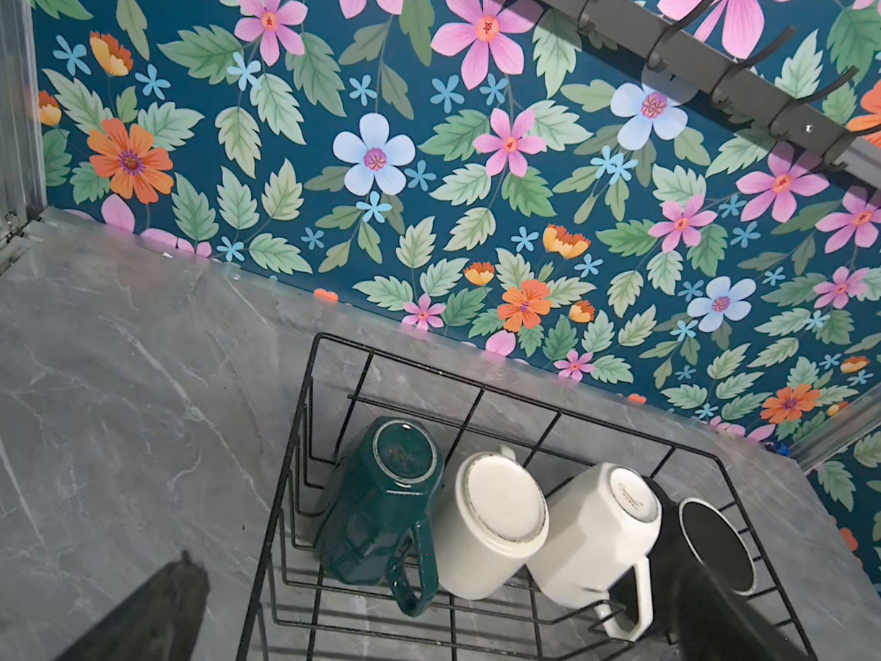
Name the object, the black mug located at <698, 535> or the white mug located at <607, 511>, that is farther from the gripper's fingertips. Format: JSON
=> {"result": "black mug"}
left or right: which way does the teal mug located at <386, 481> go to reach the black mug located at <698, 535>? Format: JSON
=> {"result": "right"}
